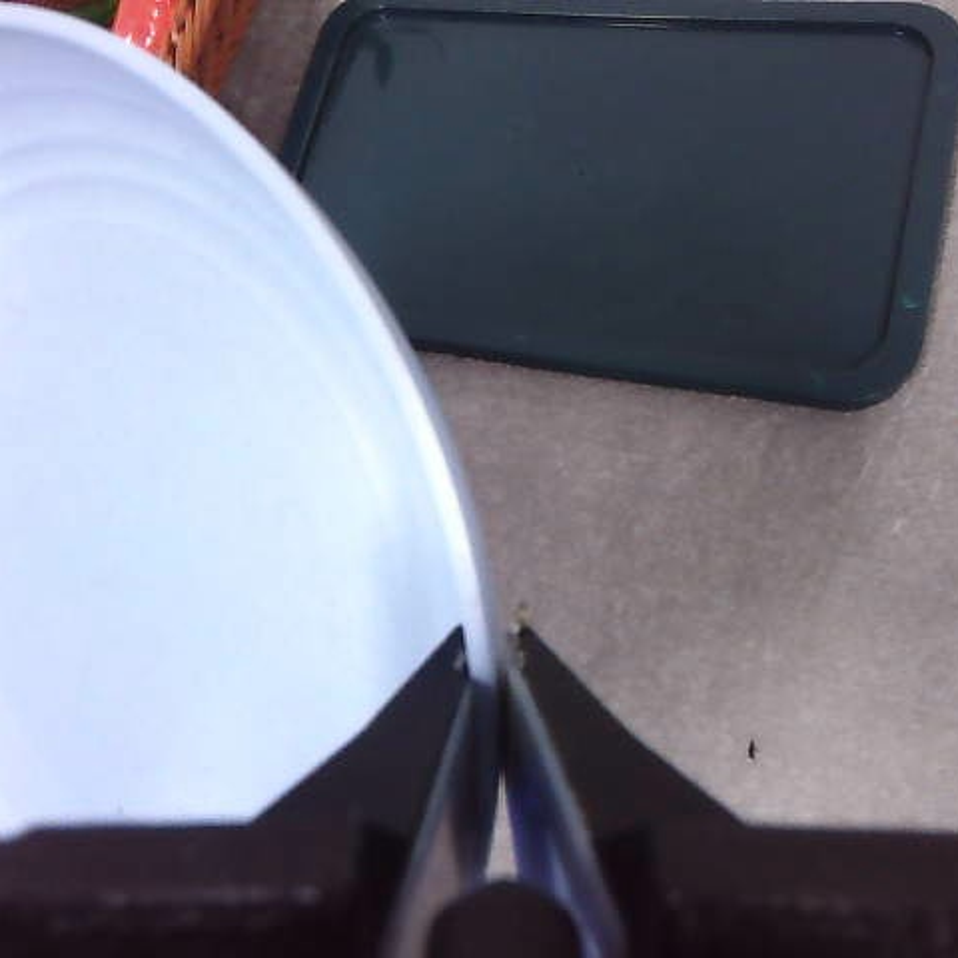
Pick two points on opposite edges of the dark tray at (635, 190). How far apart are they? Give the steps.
Actual span ≈ 27.6 cm
Edge pixels: (287, 125), (944, 216)
Span in pixels = √((944 - 287)² + (216 - 125)²) = 663 px
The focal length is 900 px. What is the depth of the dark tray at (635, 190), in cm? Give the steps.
Distance = focal length × actual span / span in pixels = 900 × 27.6 / 663 = 37.5 cm
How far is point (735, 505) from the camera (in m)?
0.319
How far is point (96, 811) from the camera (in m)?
0.189
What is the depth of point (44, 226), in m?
0.166
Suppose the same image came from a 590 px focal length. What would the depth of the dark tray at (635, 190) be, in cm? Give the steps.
Distance = focal length × actual span / span in pixels = 590 × 27.6 / 663 = 24.6 cm
